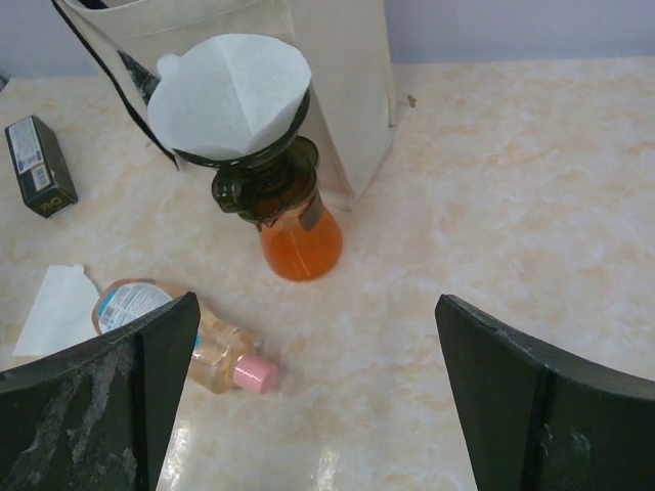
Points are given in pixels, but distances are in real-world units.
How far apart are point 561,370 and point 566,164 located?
1.476ft

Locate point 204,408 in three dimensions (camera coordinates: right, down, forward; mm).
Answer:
(-120, 156, 390)

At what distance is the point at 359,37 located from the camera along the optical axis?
38.4cm

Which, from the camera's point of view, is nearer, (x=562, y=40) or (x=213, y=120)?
(x=213, y=120)

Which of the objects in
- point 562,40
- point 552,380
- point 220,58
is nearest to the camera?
point 552,380

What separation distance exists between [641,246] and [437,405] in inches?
10.13

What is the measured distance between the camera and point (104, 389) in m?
0.085

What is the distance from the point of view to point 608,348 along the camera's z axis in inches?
13.83

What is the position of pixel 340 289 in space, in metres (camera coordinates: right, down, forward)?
(0.014, 0.044, 0.426)

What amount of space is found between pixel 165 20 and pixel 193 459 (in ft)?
1.224

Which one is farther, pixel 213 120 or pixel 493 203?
pixel 493 203

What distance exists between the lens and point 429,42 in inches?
21.91

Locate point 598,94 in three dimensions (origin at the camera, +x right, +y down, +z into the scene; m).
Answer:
(0.336, -0.191, 0.492)

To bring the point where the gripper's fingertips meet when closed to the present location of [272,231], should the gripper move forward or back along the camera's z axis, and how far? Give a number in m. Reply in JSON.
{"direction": "forward", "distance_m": 0.218}

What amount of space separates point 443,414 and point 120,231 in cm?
44.2

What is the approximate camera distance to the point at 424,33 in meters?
0.546

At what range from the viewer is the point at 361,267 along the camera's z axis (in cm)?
43.4

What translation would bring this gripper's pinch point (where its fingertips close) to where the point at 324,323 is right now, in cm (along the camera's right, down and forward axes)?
(0.1, 5.6, 26.1)

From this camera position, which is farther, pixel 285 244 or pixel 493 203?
pixel 493 203

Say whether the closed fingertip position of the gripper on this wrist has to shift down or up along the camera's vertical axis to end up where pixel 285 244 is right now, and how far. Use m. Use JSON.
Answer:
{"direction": "up", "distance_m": 0.024}

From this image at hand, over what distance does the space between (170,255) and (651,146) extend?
56.8cm

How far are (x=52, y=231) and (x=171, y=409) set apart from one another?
1.760 feet

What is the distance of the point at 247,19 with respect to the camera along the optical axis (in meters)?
0.298

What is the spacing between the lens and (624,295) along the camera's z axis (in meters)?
0.371

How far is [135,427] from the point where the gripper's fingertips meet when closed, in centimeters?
7.1

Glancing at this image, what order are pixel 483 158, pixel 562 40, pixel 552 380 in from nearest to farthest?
1. pixel 552 380
2. pixel 483 158
3. pixel 562 40

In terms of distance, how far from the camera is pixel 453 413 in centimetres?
34.9
